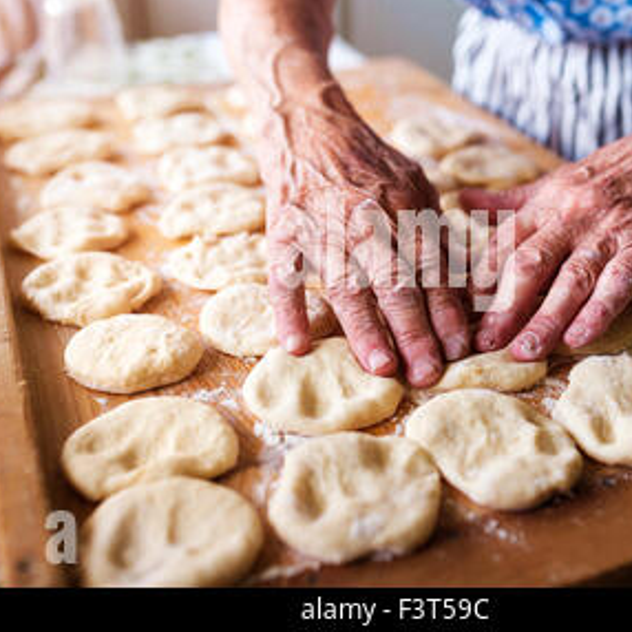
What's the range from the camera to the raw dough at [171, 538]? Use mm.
488 mm

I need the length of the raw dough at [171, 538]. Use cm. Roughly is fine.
7 cm

